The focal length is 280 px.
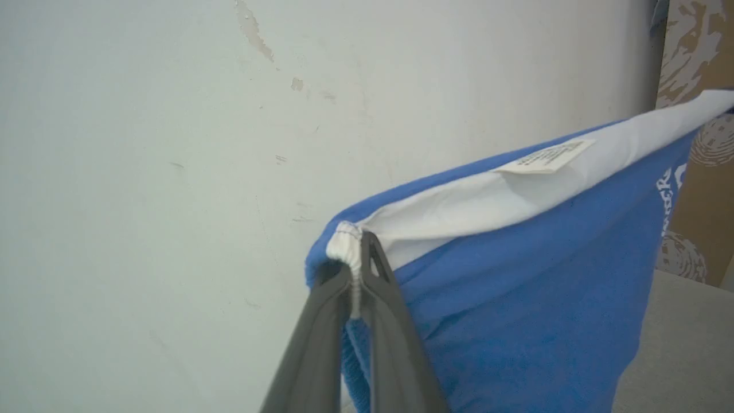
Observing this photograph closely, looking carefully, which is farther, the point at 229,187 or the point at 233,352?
the point at 233,352

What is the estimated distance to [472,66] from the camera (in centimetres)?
49.4

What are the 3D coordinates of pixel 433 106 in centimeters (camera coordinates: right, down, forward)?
(12.0, -19.6, 48.4)

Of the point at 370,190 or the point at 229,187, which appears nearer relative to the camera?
the point at 229,187

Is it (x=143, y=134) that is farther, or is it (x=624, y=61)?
(x=624, y=61)

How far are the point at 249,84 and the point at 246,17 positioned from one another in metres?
0.076

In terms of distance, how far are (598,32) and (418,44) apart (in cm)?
53.0

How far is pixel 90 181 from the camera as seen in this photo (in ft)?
1.029

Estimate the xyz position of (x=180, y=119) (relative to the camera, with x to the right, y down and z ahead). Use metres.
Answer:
(-0.222, -0.121, 0.335)

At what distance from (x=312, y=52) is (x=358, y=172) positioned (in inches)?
7.09

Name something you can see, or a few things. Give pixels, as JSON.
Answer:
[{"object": "waistband", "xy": [459, 206]}]

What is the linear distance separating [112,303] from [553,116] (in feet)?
2.894

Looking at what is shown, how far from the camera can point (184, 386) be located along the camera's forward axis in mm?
427

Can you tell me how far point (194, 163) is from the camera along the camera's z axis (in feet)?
1.166

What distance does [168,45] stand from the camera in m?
0.309

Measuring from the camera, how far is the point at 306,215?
439 mm

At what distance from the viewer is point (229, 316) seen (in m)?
0.430

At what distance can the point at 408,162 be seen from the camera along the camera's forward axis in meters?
0.493
